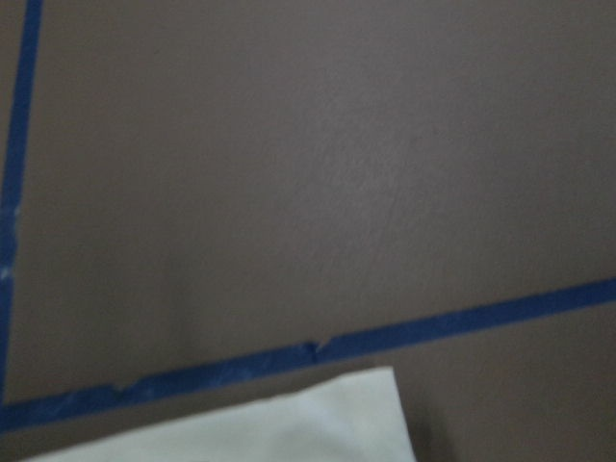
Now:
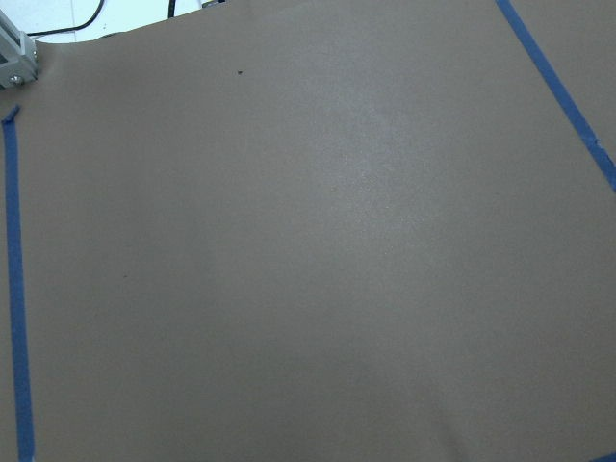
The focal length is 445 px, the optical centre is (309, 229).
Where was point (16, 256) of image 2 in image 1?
[29, 28]
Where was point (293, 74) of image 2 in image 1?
out of view
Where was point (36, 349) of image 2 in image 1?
[37, 111]
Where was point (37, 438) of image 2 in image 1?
[23, 193]
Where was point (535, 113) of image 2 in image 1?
out of view
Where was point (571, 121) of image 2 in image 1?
out of view
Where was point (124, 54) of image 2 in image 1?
out of view
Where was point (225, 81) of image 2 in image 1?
out of view
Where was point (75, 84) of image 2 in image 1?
out of view
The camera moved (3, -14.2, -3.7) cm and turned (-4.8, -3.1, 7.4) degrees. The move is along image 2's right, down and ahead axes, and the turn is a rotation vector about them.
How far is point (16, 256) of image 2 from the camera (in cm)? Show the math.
In image 1: (29, 28)
Lens distortion: small
With the camera's turn undone = (29, 28) rotated by (4.8, 3.1, -7.4) degrees = (26, 26)
Disparity in y = 26 - 256 = -230 px
Pixels from centre = 26 - 229 = -203 px
Depth = (focal length × move down - pixels from centre × move ahead) / disparity = (445 × (-14.2) - (-203) × (-3.7)) / (-230) = (-6319 - 751.1) / (-230) = -7070.1 / (-230) = 30.7 cm
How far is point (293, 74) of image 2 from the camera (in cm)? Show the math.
In image 1: out of view, so can't triangulate
Depth by eye ≈ 34.8 cm
